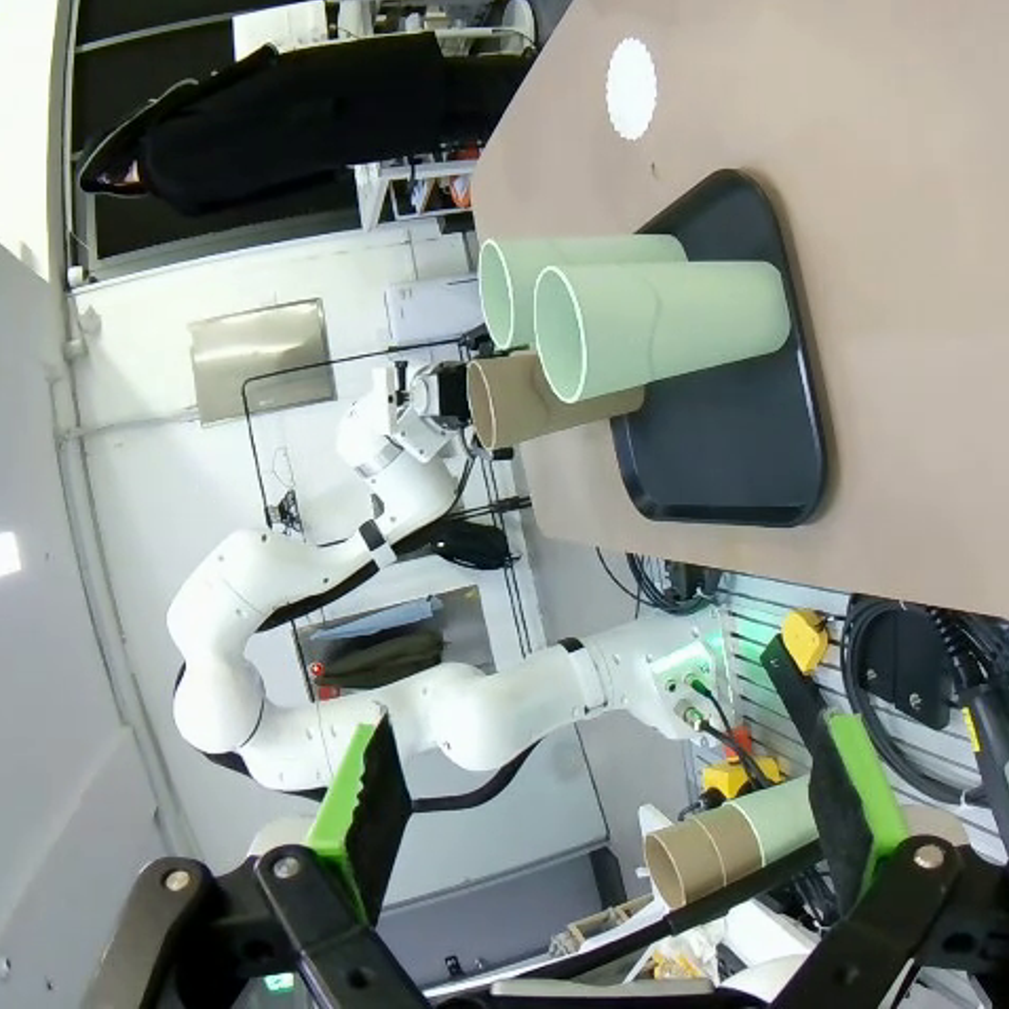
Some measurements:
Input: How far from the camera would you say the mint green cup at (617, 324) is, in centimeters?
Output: 43.8 centimeters
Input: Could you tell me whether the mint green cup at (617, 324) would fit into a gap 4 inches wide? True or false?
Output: true
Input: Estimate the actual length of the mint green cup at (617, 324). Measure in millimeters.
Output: 172 millimeters
